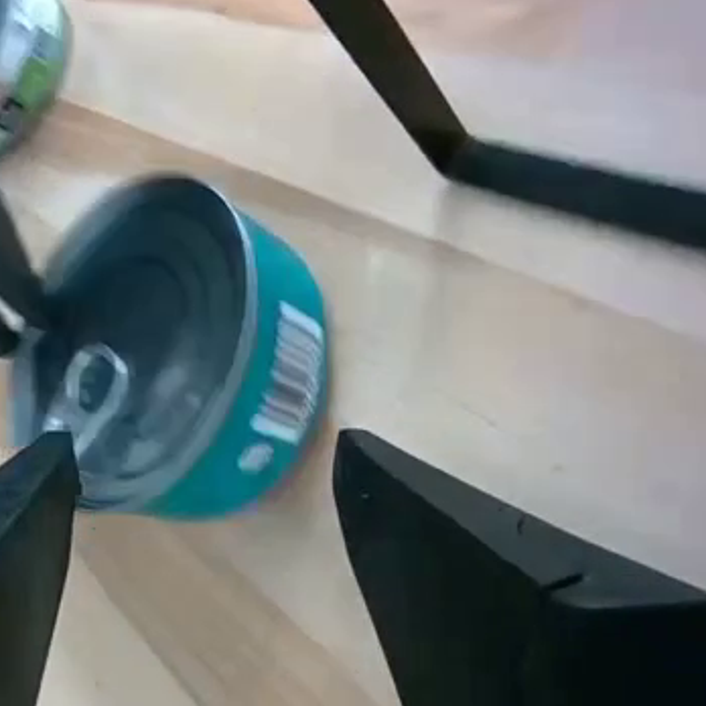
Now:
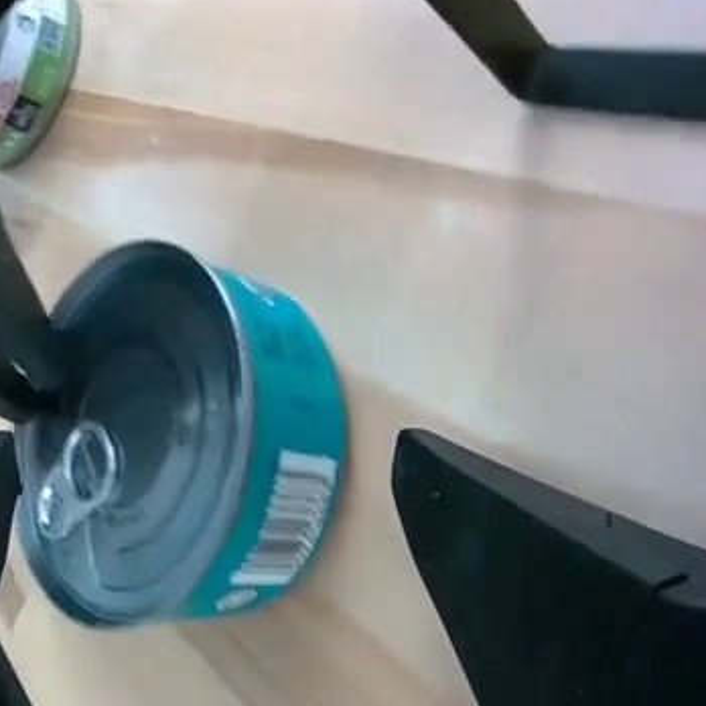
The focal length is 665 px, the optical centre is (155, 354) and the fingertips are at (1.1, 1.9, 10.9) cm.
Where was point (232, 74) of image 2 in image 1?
[208, 111]
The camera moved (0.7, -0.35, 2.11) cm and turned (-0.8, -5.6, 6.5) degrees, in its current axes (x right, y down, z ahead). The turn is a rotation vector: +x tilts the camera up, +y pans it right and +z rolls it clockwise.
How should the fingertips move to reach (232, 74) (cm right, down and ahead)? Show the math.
Same point in image 1: (208, 111)
Lens distortion: small, but the point shifts too little to triangulate reliably
Depth ~ 19.1 cm
Right of the camera = (x - centre x) * depth / focal length = (232 - 155) * 19.1 / 665 = 2.2 cm
Down from the camera = (y - centre y) * depth / focal length = (74 - 354) * 19.1 / 665 = -8.0 cm
Offset = (right, down, depth) - fingertips = (2.2, -8.0, 19.1) - (1.1, 1.9, 10.9) = (1.1, -9.9, 8.2) cm
Between the fingers? no
